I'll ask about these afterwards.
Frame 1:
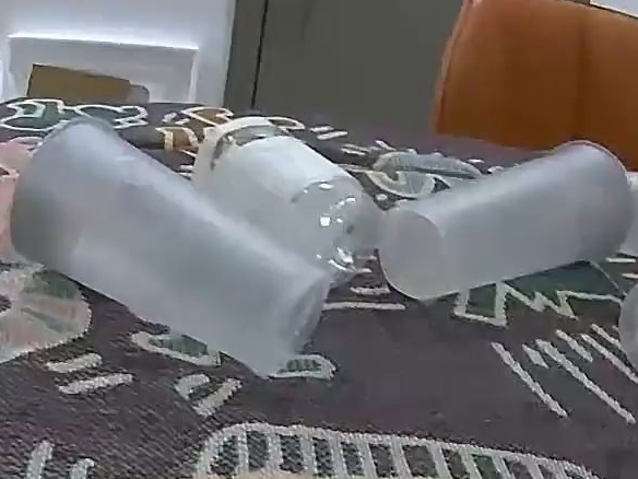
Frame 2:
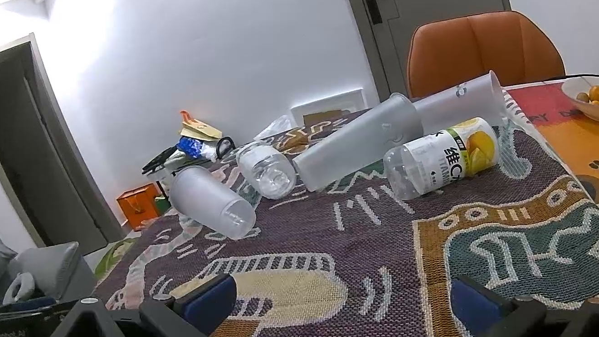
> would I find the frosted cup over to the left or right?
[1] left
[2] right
2
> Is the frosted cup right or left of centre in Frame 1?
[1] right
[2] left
2
